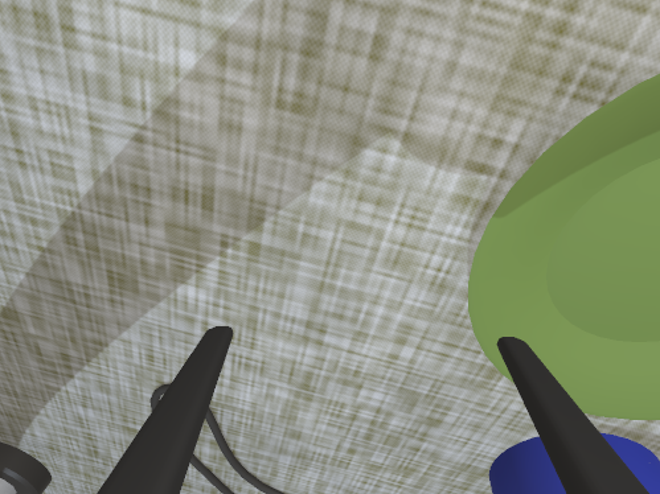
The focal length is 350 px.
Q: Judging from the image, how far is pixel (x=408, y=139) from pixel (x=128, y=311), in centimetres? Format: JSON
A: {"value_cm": 20.0}
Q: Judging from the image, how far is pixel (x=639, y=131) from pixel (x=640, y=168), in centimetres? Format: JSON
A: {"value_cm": 2.1}
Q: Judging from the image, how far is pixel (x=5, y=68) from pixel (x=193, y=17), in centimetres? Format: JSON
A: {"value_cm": 9.5}
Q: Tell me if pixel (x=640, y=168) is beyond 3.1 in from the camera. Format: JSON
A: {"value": true}
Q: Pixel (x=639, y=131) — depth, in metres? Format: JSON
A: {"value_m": 0.126}
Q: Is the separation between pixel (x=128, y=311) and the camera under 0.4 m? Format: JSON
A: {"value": true}
